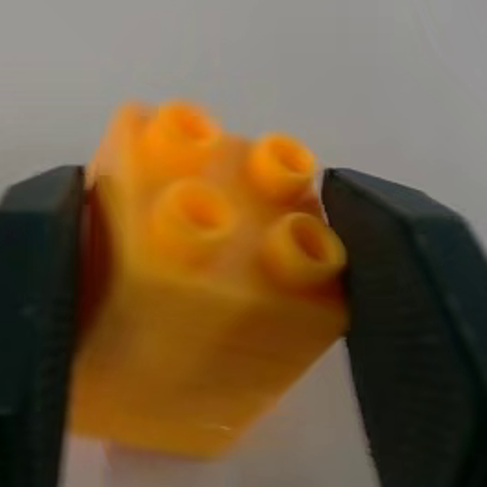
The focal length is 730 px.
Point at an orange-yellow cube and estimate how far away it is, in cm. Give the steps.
Location: (203, 277)
Opposite edges: (105, 273), (342, 293)
Apparent size = √((342 − 105)² + (293 − 273)²) = 238 px
Actual size ≈ 2.9 cm
Distance = focal length × actual size / apparent size = 730 × 2.9 / 238 = 8.9 cm
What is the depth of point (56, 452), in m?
0.073
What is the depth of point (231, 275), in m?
0.086
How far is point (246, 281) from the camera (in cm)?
8.6
